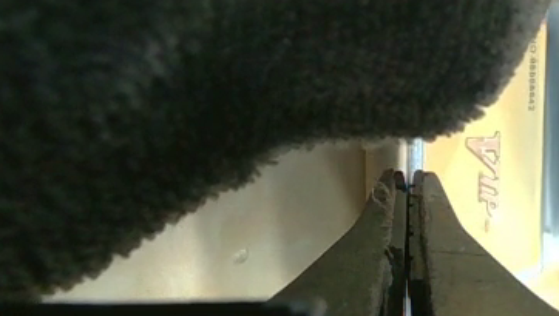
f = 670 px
In terms of distance from the camera, by what margin does pixel (531, 59) exceed pixel (149, 281)? I need it in m.
0.039 m.

What depth does the camera see pixel (301, 190) at? I need it in m.
0.182 m.

what's the real distance pixel (531, 59) to pixel (301, 193)
I need it in m.
0.088 m.

How far into the scene is pixel (172, 144), counting from the camera? I need it in m.
0.049 m.

Let me know the depth of pixel (300, 193). I need it in m.
0.182 m.

